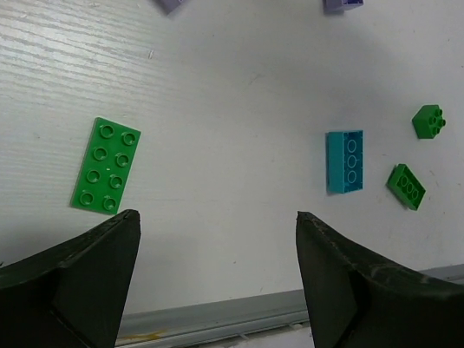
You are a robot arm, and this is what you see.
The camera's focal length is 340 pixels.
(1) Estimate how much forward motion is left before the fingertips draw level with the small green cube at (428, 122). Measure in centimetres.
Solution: Close to 24.5 cm.
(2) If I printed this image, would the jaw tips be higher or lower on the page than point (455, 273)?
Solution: The jaw tips are higher in the image.
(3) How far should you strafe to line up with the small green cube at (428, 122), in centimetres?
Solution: Roughly 25.6 cm right for the small green cube at (428, 122).
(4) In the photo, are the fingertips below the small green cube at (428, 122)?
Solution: Yes.
